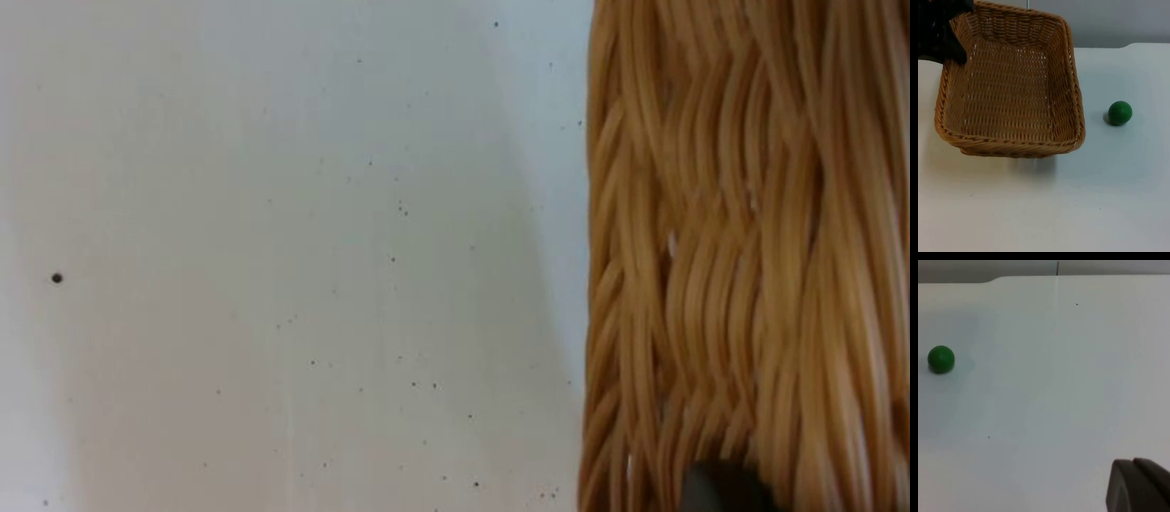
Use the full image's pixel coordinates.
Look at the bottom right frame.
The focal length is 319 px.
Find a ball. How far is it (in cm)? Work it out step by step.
Pixel: (941, 359)
Opposite edges: (941, 345), (941, 374)
Size in the image = 374 - 345 = 29 px
True size ≈ 4.7 cm
Depth = focal length * true size / size in the image = 319 * 4.7 / 29 = 51.7 cm
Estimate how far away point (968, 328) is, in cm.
62.6
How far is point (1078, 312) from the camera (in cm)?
65.7
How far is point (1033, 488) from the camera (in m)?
0.407
